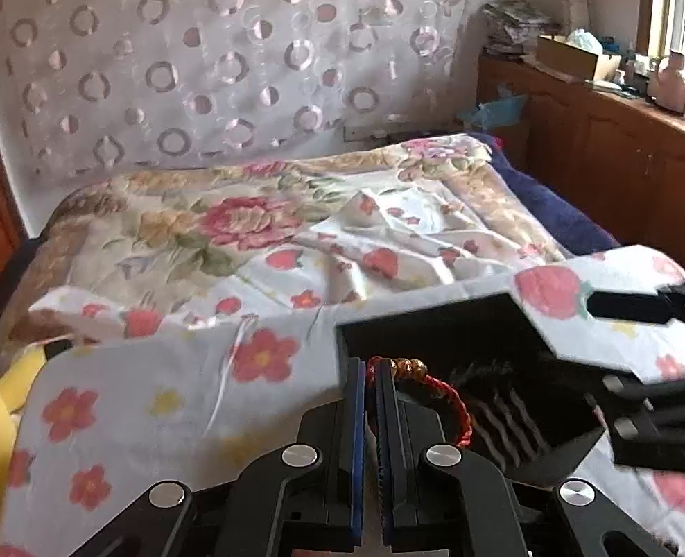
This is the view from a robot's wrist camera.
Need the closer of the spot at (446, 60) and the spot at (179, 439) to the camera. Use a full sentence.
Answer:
Comparing the spot at (446, 60) and the spot at (179, 439), the smaller distance from the camera belongs to the spot at (179, 439).
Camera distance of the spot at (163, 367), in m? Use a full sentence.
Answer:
In this image, the depth of the spot at (163, 367) is roughly 0.32 m.
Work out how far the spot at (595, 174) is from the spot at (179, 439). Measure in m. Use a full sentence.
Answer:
The spot at (595, 174) and the spot at (179, 439) are 1.69 m apart.
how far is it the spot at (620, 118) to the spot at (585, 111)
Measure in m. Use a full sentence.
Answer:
distance from the spot at (620, 118) to the spot at (585, 111) is roughly 0.19 m
